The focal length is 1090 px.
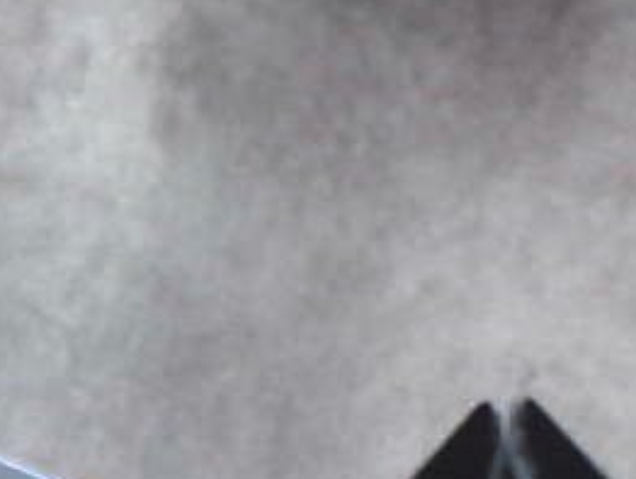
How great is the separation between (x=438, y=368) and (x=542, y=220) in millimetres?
55

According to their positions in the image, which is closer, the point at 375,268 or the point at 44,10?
the point at 375,268

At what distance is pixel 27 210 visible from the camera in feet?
1.459

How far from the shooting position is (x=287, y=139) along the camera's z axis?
367 millimetres

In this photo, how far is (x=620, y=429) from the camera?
0.945 feet

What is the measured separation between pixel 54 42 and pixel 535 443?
36.2 centimetres

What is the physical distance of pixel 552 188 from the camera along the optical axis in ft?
1.000

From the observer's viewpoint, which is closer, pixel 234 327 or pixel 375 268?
pixel 375 268

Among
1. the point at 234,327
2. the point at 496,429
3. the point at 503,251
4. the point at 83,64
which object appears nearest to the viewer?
the point at 496,429

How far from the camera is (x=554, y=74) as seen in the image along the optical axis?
1.007ft

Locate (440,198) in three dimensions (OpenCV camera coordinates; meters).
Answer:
(0.036, -0.012, 0.328)

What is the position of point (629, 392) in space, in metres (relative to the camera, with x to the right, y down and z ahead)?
(0.083, 0.042, 0.287)

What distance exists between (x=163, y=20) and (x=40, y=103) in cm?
6.9

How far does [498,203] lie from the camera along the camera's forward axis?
31.6cm

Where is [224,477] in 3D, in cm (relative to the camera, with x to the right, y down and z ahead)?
(-3.0, 7.8, 37.4)

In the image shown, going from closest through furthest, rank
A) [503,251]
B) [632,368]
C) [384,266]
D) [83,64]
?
[632,368] → [503,251] → [384,266] → [83,64]

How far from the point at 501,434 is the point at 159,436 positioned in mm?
289

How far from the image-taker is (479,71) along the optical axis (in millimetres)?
322

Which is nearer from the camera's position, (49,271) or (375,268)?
(375,268)

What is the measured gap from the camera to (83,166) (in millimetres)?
427

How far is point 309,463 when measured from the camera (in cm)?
35.3

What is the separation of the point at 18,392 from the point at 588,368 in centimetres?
23.6

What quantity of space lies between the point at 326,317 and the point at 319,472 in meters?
0.049
